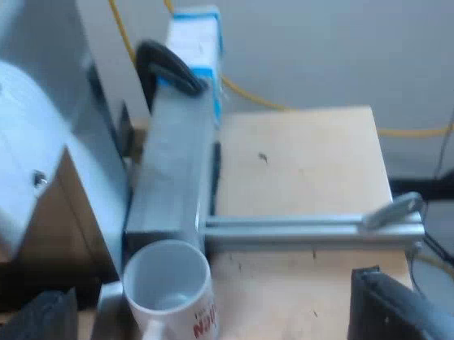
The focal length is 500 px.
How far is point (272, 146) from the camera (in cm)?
71.0
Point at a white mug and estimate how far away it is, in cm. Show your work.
Location: (167, 278)
Endpoints: (136, 320), (214, 305)
Apparent size = √((214 - 136)² + (320 - 305)²) = 79 px
True size ≈ 7.3 cm
Depth = focal length · true size / apparent size = 500 · 7.3 / 79 = 46.2 cm
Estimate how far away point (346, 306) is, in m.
0.520
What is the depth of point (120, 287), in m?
0.505
